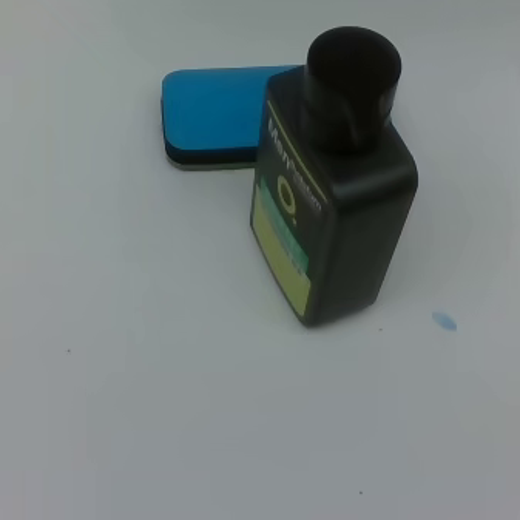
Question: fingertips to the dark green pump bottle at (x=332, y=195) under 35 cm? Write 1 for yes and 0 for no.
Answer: 1

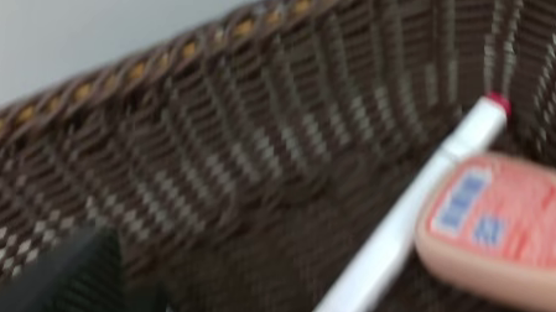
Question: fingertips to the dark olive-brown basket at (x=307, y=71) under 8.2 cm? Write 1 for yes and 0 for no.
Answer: 0

